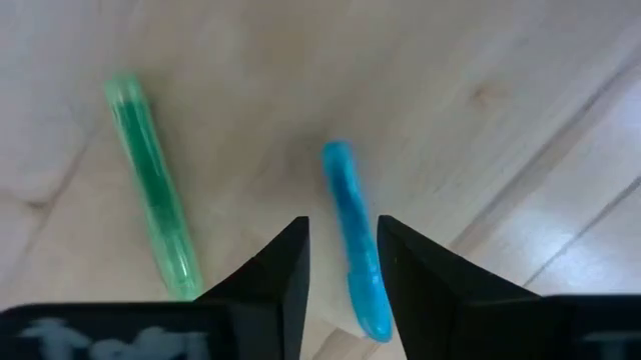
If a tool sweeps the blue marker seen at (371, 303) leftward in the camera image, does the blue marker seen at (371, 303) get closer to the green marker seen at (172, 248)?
yes

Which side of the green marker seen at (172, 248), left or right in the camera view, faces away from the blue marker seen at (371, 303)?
left

